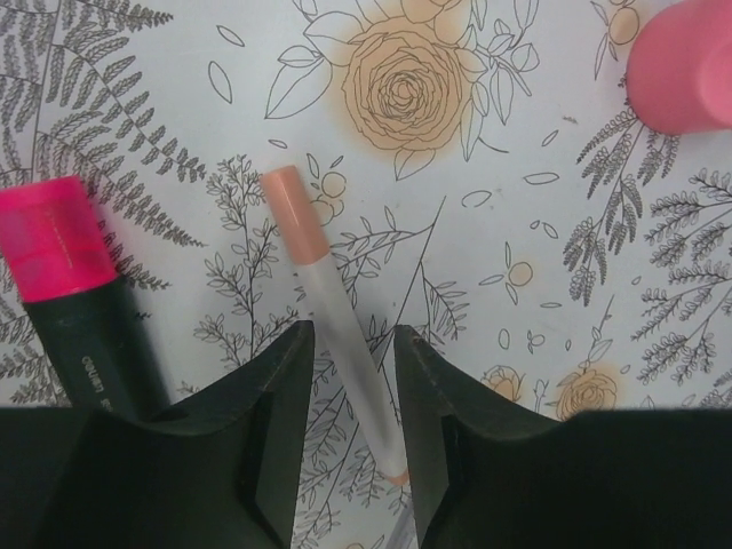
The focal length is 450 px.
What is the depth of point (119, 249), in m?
0.143
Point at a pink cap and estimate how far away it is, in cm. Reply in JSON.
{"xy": [66, 269], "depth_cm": 12.6}
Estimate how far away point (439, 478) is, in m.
0.074
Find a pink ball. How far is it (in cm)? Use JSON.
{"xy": [686, 63], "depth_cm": 13.0}
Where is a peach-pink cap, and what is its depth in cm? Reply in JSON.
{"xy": [307, 246], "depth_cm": 14.4}
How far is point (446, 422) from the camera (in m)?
0.071
